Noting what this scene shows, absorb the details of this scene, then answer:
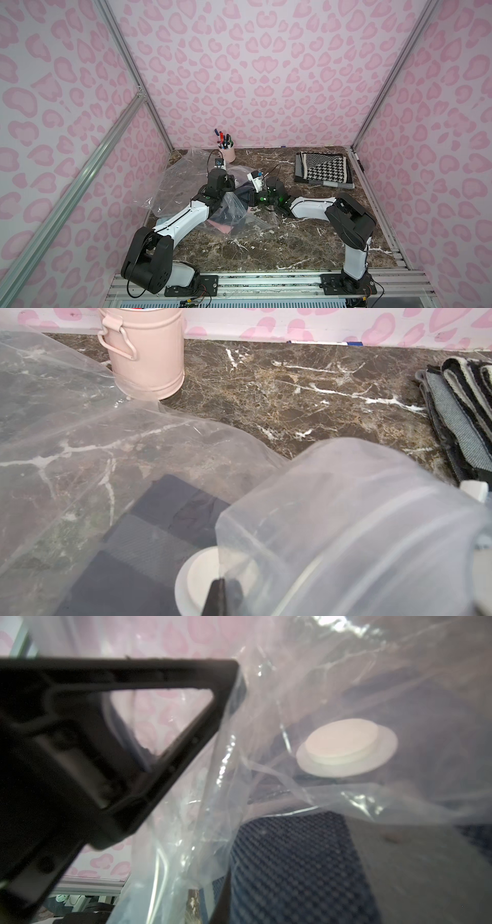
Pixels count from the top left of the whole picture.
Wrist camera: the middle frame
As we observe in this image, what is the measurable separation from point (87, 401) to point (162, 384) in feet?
0.303

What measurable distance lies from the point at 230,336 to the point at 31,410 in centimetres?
29.4

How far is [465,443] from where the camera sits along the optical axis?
35.7 centimetres

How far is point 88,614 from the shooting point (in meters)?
0.209

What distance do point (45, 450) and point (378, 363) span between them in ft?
1.629

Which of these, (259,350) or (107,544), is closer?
(107,544)

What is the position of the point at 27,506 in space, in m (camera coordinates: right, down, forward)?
(-0.206, 0.039, 0.234)

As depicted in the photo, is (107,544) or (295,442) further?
(295,442)

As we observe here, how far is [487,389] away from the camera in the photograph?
1.210 ft

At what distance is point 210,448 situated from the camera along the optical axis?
0.304m

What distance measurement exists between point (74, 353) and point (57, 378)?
0.048m

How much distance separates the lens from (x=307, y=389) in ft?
1.273

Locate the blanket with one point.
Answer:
(144, 536)

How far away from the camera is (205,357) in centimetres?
37.7

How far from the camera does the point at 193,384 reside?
0.347 meters

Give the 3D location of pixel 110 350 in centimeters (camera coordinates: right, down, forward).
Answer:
(-14.6, -11.2, 26.5)

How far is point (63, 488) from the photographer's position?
0.249 meters

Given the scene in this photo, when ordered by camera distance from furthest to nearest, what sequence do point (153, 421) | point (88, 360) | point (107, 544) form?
point (88, 360), point (153, 421), point (107, 544)
